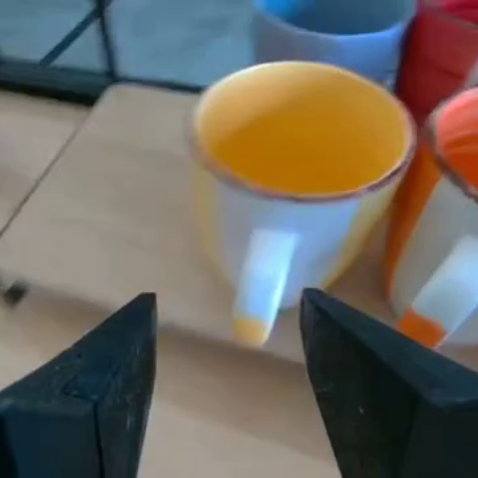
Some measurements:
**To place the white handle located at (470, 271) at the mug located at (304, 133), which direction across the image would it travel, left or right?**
left

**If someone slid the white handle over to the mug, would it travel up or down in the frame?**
up

